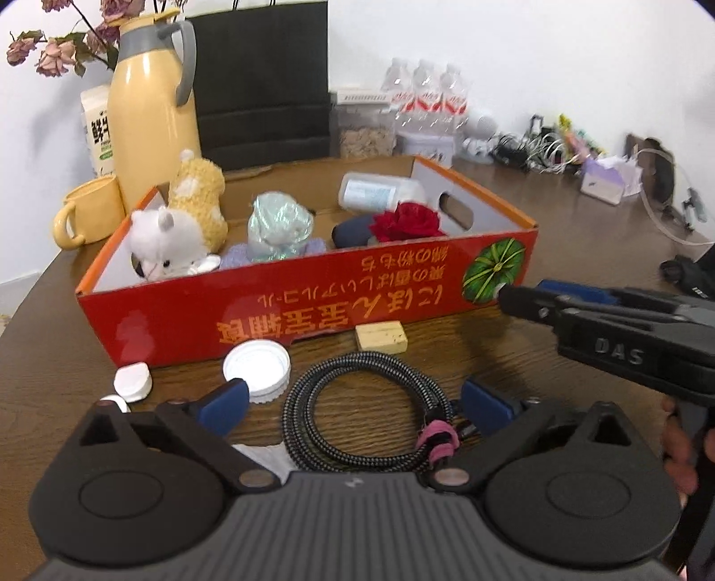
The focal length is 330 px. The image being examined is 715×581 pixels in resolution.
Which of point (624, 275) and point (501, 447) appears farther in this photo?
point (624, 275)

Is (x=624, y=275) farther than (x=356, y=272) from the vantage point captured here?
Yes

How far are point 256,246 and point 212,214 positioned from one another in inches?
2.58

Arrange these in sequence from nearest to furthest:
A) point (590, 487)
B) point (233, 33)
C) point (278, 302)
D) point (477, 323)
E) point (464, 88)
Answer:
point (590, 487)
point (278, 302)
point (477, 323)
point (233, 33)
point (464, 88)

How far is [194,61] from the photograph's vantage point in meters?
0.309

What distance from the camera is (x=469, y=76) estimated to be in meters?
0.620

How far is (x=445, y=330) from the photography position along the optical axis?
23.7 cm

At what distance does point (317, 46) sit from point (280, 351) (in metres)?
0.513

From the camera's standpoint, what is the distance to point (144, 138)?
344 mm

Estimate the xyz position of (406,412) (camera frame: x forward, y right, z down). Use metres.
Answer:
(0.183, 0.029, 0.066)

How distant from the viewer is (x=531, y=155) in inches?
27.15

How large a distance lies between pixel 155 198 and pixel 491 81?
2.496 ft

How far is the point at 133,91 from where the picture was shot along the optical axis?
0.304m

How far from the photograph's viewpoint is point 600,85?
65.2cm

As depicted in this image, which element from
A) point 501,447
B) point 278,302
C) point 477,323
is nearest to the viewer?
point 501,447

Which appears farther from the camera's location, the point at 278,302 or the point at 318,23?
the point at 318,23

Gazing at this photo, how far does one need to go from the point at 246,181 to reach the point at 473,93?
60.8cm

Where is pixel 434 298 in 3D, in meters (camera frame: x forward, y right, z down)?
(0.232, 0.056, 0.000)

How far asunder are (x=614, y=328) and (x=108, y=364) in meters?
0.306

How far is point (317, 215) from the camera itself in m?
0.399

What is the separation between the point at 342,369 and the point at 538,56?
0.919m

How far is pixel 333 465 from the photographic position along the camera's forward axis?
0.150 m

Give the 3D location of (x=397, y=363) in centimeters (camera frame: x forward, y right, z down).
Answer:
(19.5, 2.5, 3.8)
